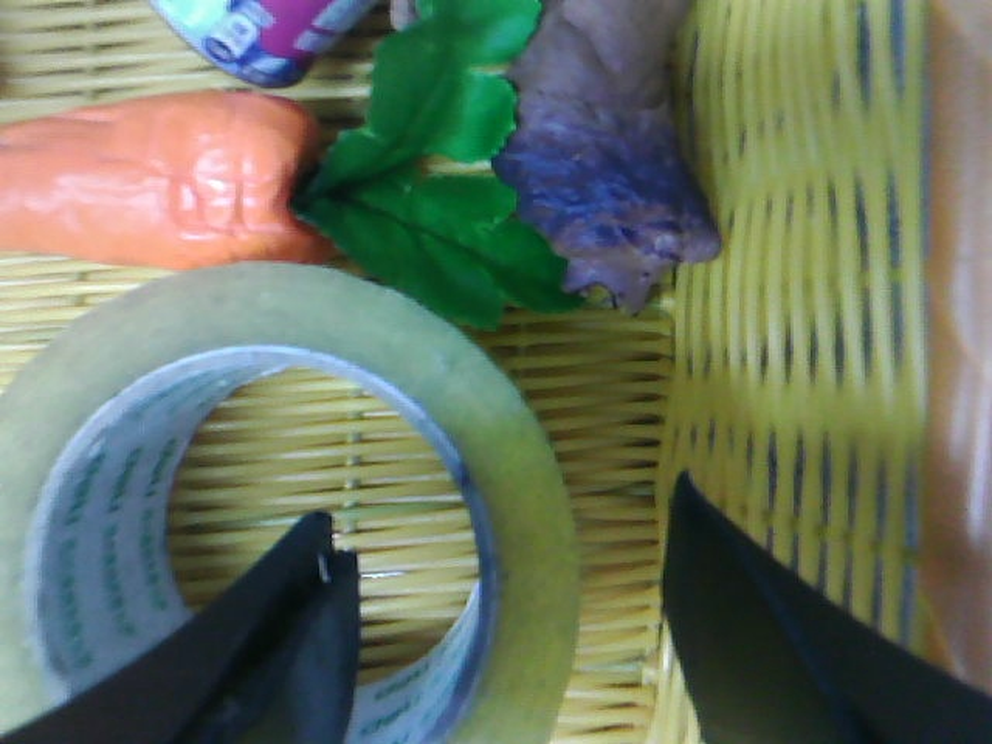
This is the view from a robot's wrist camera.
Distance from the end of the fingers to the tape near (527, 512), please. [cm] 1.6
